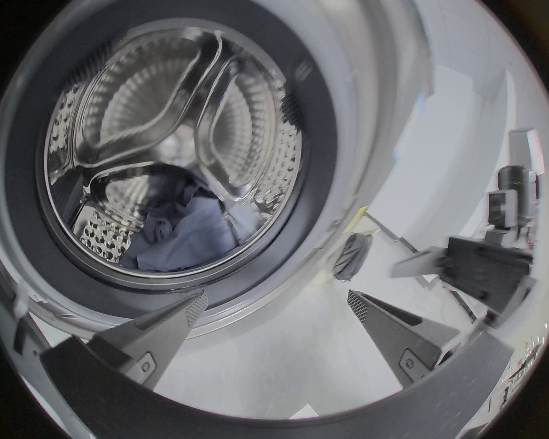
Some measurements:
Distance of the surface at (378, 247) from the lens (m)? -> 1.405
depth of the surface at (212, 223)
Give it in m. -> 0.310
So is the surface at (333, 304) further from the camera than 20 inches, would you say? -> Yep
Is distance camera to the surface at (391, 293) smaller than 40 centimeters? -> Nope
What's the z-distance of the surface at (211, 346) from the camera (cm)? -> 33.5
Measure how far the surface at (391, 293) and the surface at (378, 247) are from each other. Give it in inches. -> 26.4
